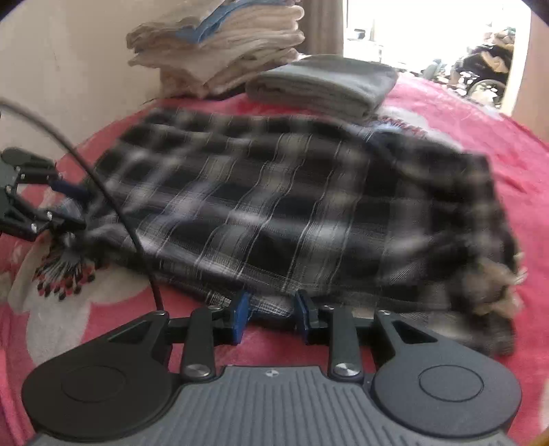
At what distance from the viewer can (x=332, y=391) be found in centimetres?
5.0

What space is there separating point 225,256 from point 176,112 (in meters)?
0.287

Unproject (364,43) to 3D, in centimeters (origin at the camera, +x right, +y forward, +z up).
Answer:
(72.6, 153.4, 155.6)

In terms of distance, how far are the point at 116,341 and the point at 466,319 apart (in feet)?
0.616

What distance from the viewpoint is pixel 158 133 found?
0.314m

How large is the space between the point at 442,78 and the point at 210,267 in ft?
8.088

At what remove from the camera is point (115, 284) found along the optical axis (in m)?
0.182

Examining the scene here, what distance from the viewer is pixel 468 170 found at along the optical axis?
170mm

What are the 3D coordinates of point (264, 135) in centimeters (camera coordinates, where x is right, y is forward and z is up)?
(-1.2, 26.9, 11.2)

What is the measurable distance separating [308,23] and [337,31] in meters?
0.194

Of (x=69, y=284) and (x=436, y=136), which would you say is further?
(x=436, y=136)

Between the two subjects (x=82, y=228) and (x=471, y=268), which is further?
(x=82, y=228)

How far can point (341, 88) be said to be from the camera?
0.339 metres

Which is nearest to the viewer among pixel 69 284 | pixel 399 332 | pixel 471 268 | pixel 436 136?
pixel 399 332

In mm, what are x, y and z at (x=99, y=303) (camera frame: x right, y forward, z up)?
(-145, 171, -56)

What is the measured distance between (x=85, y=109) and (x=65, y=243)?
1.111 meters

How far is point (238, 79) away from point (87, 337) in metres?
0.501

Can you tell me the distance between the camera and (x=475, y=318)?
0.125 m

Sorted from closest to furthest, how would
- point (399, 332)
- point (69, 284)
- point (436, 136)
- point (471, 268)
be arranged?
1. point (399, 332)
2. point (471, 268)
3. point (69, 284)
4. point (436, 136)

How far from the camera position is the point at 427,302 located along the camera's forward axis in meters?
0.136

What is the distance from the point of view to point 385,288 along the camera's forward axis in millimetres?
145

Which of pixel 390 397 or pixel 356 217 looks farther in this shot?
pixel 356 217

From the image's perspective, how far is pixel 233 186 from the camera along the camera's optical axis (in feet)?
0.770
